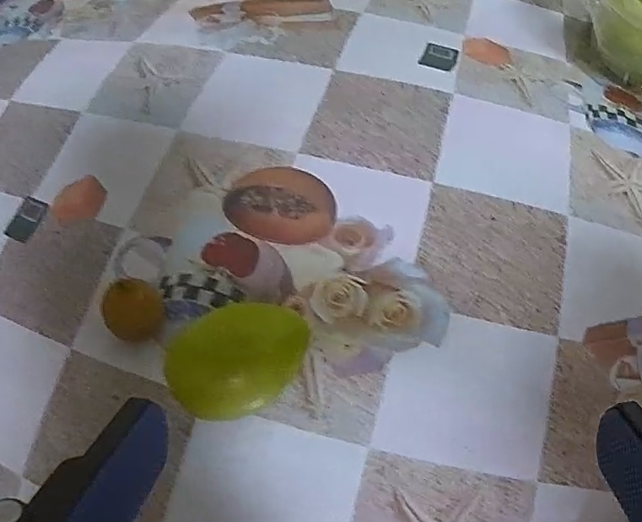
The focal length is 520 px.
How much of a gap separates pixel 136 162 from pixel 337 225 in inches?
4.36

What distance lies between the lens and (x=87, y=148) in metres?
0.259

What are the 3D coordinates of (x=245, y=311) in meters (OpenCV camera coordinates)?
(-0.026, 0.018, 0.180)

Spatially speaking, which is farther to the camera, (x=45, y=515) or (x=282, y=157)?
(x=282, y=157)

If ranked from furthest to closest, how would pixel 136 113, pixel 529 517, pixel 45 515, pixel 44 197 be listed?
pixel 136 113, pixel 44 197, pixel 529 517, pixel 45 515

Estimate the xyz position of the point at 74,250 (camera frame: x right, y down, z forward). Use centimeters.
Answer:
(-11.9, -0.5, 23.0)

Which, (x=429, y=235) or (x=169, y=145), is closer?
(x=429, y=235)

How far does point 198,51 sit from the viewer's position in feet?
0.951

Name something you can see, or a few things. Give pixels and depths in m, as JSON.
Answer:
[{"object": "small brownish-orange fruit", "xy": [132, 307], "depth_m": 0.193}, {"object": "green mango", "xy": [236, 359], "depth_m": 0.170}]

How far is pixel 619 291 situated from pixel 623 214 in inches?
1.75

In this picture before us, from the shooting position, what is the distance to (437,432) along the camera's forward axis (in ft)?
0.609

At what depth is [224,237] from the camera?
23.0 cm

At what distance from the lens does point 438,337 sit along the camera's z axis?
0.203 metres

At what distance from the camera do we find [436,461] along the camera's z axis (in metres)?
0.181

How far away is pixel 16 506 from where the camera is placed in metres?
0.069

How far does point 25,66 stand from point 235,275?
234 millimetres

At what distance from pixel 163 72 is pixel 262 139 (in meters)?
0.087

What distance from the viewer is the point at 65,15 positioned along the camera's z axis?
1.070 ft
